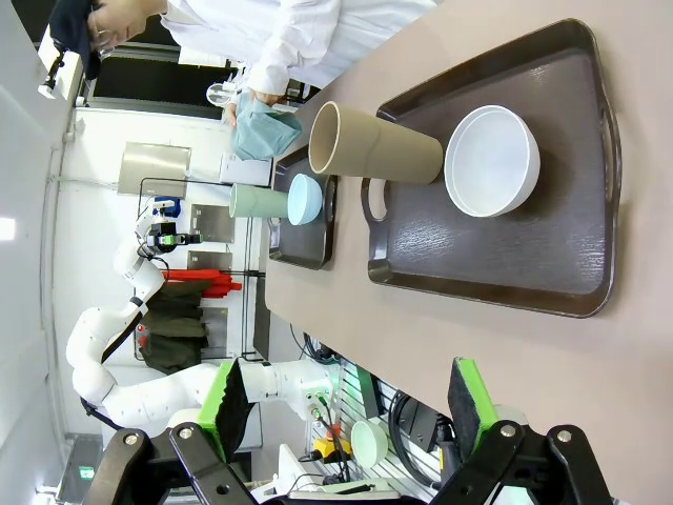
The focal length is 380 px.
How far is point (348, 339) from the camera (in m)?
0.708
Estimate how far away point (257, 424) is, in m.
4.386
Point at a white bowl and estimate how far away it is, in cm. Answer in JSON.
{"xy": [491, 160], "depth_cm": 39.2}
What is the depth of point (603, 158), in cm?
28.1
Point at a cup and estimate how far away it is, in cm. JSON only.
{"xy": [351, 142], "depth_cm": 40.9}
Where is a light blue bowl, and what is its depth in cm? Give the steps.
Position in the image: (305, 197)
Edges: (304, 175), (304, 223)
Apparent size = 223 - 175 = 48 px
True size ≈ 10.1 cm
Distance from the camera = focal length * true size / apparent size = 380 * 10.1 / 48 = 80.0 cm
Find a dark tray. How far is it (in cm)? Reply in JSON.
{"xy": [543, 257], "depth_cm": 34.5}
